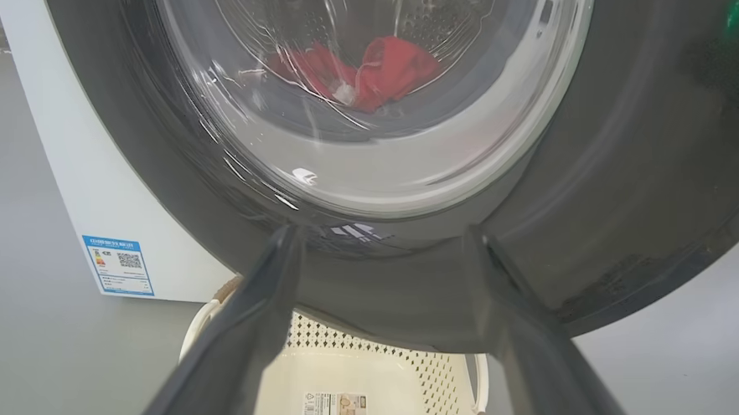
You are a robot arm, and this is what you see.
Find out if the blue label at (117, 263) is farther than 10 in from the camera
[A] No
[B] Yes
B

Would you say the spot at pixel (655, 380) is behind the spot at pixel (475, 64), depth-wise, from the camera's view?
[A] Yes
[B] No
A

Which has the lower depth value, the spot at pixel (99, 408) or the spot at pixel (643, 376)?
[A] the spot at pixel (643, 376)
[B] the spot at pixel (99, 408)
B

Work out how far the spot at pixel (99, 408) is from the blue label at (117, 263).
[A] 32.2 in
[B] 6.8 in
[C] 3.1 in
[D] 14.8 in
B

